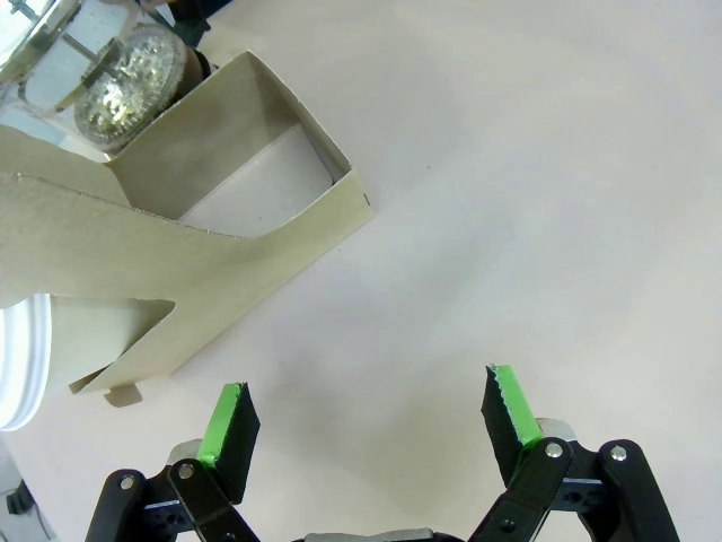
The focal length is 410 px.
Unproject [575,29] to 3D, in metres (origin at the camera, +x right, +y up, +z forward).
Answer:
(0.159, 0.182, 0.234)

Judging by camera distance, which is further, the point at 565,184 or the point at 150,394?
the point at 150,394

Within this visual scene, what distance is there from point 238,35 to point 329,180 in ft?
0.49

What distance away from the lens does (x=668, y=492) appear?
20.1 cm

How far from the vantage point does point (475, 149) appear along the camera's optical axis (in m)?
0.24

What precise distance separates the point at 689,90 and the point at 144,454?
0.50 meters

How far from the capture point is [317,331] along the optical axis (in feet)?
0.81

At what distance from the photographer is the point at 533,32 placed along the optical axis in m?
0.24

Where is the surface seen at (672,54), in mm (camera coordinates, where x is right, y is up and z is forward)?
(248, 176, 220)

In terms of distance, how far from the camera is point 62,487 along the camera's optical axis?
0.881ft

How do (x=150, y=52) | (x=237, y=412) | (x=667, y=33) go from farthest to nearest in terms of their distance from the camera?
(x=667, y=33) → (x=150, y=52) → (x=237, y=412)

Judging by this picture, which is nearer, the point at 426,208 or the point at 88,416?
the point at 426,208

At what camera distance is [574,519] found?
8.32 inches

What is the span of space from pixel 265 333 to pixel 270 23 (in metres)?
0.23

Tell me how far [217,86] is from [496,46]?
0.19 m

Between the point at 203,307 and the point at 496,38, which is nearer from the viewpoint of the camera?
the point at 203,307

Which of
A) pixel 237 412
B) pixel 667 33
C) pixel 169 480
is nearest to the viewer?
pixel 169 480

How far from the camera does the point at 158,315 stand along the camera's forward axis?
0.622ft

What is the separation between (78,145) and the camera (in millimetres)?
289

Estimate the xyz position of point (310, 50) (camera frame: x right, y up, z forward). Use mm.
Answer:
(-36, 162, 261)

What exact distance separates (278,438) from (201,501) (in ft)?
0.56

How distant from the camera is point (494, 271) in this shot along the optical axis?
0.23m

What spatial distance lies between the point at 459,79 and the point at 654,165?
147 mm
